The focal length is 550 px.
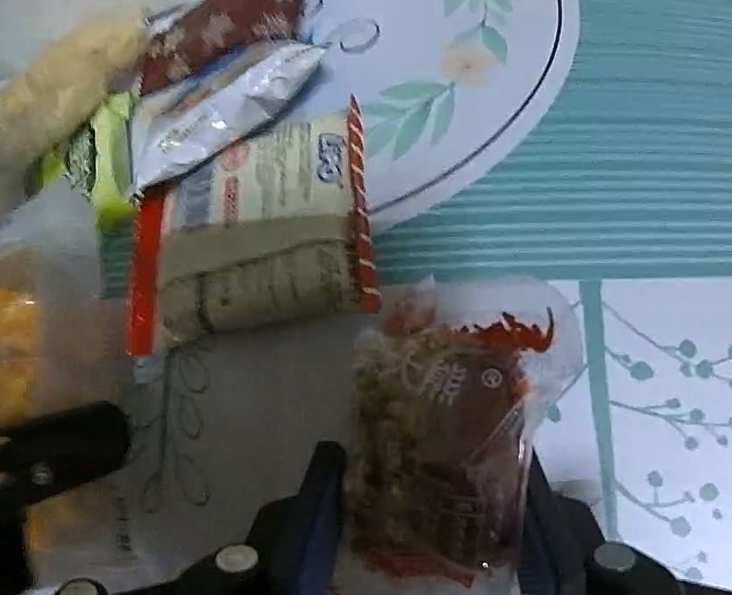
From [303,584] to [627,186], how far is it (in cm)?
13.5

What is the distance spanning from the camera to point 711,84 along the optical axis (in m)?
0.146

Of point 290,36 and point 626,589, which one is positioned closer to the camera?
point 626,589

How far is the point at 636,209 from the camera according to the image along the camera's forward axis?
0.141m

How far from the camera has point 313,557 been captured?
0.085m

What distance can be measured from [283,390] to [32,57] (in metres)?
0.229

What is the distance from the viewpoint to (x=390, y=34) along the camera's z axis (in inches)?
7.14

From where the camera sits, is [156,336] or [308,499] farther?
[156,336]

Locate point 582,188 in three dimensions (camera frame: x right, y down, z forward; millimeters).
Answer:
(63, -32, 147)

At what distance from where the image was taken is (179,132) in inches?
6.16

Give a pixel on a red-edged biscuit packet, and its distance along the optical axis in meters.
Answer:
[254, 246], 0.147 meters

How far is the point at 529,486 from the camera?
97 millimetres

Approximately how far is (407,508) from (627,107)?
0.448 ft

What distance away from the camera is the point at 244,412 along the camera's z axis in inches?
6.04

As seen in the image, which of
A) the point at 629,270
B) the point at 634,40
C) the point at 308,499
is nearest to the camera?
the point at 308,499

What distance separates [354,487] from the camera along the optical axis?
0.109m

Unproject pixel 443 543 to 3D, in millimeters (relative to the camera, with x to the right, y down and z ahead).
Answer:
(15, 49, 99)

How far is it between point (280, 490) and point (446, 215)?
3.62 inches
